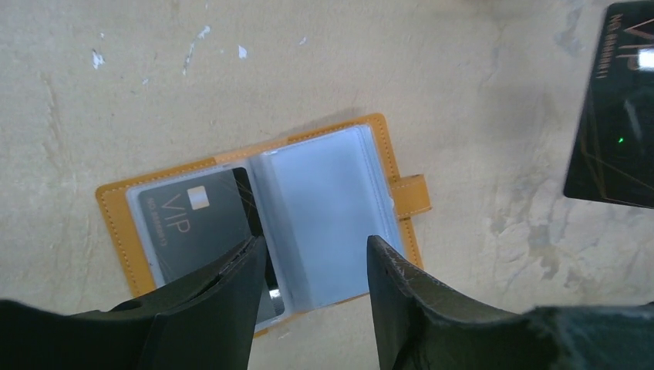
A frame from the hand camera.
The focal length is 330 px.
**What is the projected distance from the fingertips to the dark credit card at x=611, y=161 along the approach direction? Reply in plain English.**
Something like 2.7 centimetres.

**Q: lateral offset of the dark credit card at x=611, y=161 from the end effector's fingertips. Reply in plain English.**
Close to 13.4 centimetres to the right.

